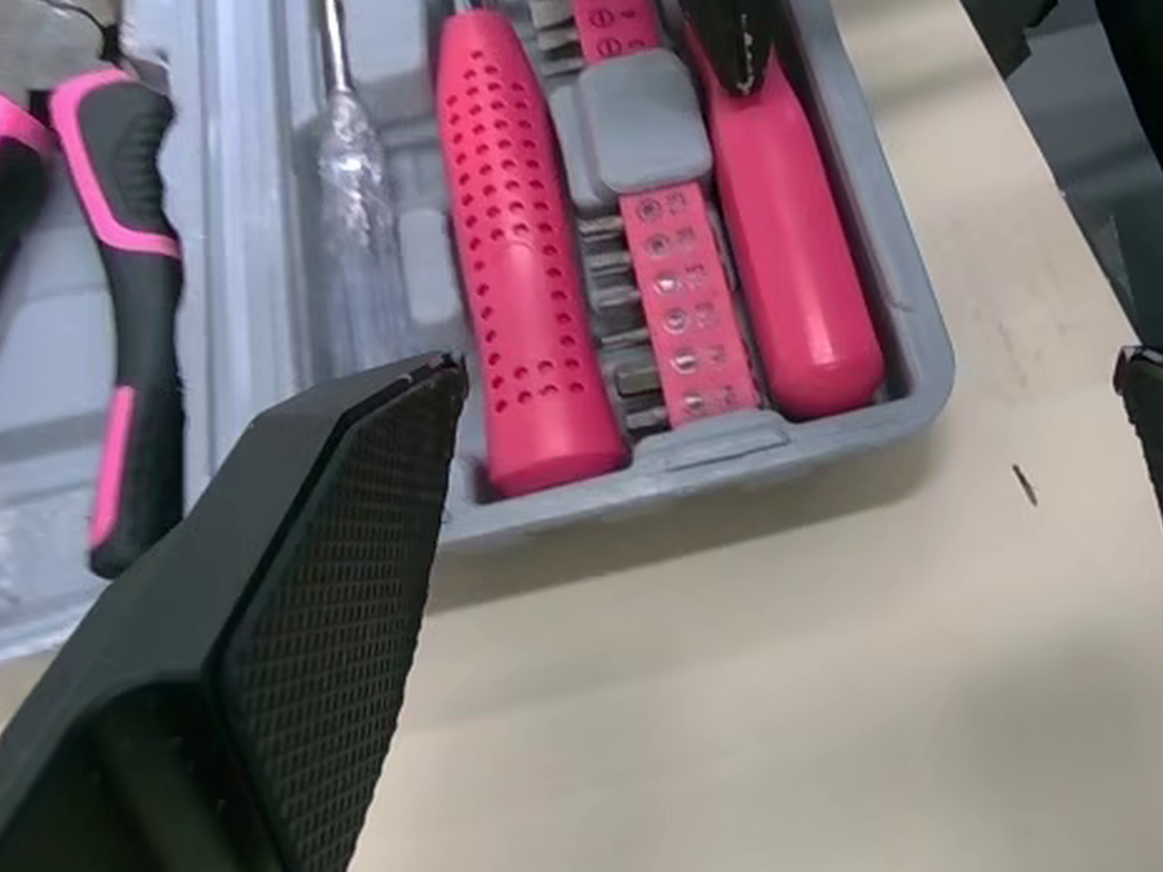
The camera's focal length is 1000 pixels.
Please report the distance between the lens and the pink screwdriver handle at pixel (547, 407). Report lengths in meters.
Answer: The pink screwdriver handle at pixel (547, 407) lies at roughly 0.167 m from the camera.
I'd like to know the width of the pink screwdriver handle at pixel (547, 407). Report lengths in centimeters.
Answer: The width of the pink screwdriver handle at pixel (547, 407) is 2.0 cm.
